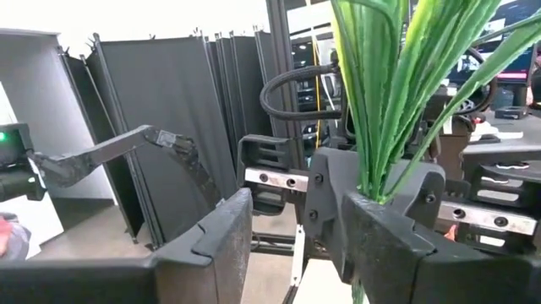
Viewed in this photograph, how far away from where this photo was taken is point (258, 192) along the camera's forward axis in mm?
205

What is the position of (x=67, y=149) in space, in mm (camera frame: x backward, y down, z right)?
(-2884, -29, -2224)

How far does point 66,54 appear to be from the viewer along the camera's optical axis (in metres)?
2.22

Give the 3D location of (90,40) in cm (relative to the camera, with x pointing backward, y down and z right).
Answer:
(-193.6, -79.9, -133.0)

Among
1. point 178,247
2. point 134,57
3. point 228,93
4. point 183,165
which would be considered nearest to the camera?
point 178,247

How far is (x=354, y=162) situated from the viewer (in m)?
0.16

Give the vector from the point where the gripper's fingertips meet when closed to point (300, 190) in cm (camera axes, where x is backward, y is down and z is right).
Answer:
(-7.8, 0.8, 0.6)

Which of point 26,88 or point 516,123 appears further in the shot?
point 26,88

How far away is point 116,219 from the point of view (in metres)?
3.21

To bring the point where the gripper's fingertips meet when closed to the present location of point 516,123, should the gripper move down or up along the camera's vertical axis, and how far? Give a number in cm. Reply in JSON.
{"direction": "up", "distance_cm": 13.7}

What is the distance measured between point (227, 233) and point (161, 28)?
9.855 ft

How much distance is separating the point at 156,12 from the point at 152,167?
5.026 feet

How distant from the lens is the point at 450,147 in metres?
0.49

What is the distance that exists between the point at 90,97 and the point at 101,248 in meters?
1.45

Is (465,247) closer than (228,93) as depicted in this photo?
Yes

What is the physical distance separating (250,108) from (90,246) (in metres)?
2.10

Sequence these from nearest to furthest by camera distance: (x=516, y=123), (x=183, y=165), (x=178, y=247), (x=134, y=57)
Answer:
(x=178, y=247) < (x=183, y=165) < (x=516, y=123) < (x=134, y=57)

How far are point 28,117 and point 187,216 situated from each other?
1.97 meters

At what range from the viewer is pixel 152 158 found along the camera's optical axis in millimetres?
2286

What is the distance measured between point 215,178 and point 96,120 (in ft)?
3.75

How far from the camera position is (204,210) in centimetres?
270.1

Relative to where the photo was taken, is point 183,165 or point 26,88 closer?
point 183,165

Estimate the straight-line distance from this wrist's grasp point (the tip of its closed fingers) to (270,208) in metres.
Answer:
0.10

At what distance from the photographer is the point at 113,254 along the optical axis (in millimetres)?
2517

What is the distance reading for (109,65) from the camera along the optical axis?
1.95 m

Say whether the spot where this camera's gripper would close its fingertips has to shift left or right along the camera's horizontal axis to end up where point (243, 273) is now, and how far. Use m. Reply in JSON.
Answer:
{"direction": "left", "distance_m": 0.021}

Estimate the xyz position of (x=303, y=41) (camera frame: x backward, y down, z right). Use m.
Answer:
(-3.421, -1.379, 0.341)
